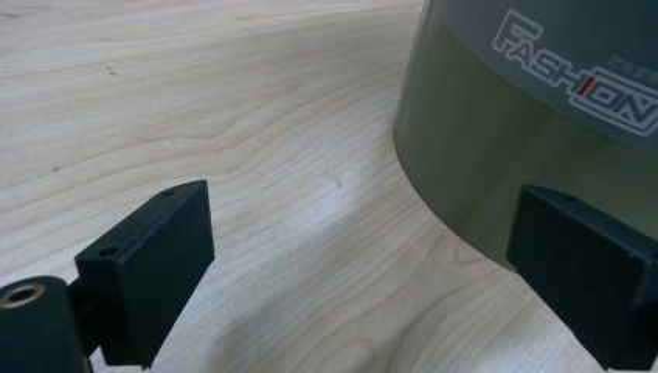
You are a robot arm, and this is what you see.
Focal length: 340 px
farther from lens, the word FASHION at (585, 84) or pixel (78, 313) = The word FASHION at (585, 84).
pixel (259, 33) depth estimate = 237 millimeters.
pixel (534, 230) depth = 85 millimeters.
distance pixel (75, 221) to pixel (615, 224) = 167 millimeters.
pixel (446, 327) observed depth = 123 millimeters.
